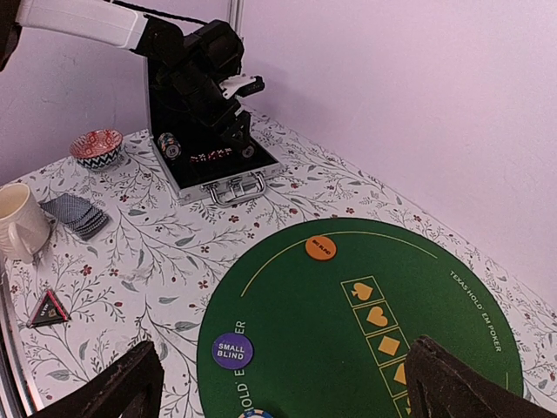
Operator: Turn the picture upside down. Is the orange BIG BLIND button at (x=319, y=247) now to the right or left of the purple button at (x=232, y=348)? Format: JSON
Robot: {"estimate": "left"}
Operator: After a quarter turn clockwise of the image, which of the orange BIG BLIND button at (x=319, y=247) or the purple button at (x=232, y=348) lies closer to the right edge? Format: JSON
Robot: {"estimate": "the orange BIG BLIND button"}
Operator: Pulled directly away from the camera, would the orange BIG BLIND button at (x=319, y=247) lead the way ahead of the purple button at (x=232, y=348)? Format: JSON
Robot: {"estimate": "yes"}
Operator: A helper must lay a rope straight from the camera to one object. Which requires the shortest rope, the orange BIG BLIND button at (x=319, y=247) or the purple button at (x=232, y=348)? Format: JSON
Robot: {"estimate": "the purple button"}
Operator: Turn the picture upside down. Is the orange BIG BLIND button at (x=319, y=247) now to the left or right of the purple button at (x=232, y=348)? Format: JSON
Robot: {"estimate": "left"}
